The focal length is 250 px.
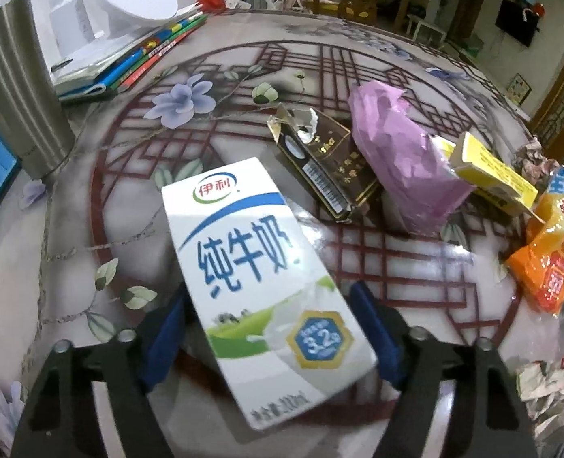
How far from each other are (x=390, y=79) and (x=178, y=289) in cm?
32.8

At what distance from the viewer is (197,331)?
113mm

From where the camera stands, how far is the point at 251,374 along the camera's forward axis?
0.243 feet

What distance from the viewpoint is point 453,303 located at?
128 mm

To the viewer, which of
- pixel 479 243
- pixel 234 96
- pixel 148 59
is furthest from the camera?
pixel 148 59

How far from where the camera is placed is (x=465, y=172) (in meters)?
0.137

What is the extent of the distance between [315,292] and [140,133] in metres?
0.191

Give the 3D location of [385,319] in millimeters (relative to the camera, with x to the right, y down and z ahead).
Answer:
(40, 35, 86)

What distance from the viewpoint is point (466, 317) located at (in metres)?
0.123

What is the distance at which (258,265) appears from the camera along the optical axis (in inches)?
3.64

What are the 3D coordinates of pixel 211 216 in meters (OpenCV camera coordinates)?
(-0.030, -0.005, 0.102)

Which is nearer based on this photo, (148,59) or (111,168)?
(111,168)

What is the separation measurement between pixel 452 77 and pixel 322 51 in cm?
27.6

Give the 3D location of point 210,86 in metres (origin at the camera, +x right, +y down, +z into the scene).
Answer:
(-0.071, -0.143, 0.214)

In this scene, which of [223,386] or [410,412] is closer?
[410,412]

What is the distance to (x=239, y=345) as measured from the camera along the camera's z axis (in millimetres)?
79

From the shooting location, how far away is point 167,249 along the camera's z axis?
0.434ft

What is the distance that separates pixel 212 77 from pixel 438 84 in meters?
0.335

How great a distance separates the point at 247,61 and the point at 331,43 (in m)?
0.161

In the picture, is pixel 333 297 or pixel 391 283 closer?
pixel 333 297

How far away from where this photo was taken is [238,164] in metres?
0.116

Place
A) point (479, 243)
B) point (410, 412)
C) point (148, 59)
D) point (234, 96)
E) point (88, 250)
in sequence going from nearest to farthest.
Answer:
point (410, 412) → point (88, 250) → point (479, 243) → point (234, 96) → point (148, 59)

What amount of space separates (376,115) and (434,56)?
497mm
